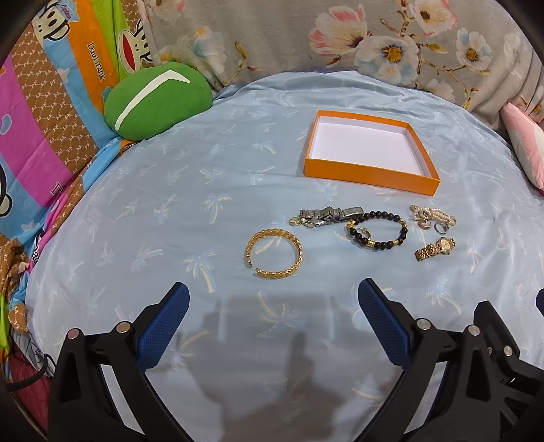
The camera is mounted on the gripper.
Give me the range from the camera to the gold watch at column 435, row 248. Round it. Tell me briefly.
7 inches from the camera.
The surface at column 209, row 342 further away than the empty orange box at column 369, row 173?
no
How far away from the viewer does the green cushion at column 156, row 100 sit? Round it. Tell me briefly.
Somewhere near 19 inches.
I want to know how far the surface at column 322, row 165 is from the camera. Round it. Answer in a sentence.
It's roughly 11 inches from the lens.
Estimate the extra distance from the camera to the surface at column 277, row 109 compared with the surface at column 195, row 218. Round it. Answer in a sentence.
I'd say 9 inches.
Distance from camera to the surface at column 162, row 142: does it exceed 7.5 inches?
yes
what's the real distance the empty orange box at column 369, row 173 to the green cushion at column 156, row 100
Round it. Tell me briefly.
Best guess: 23 inches.
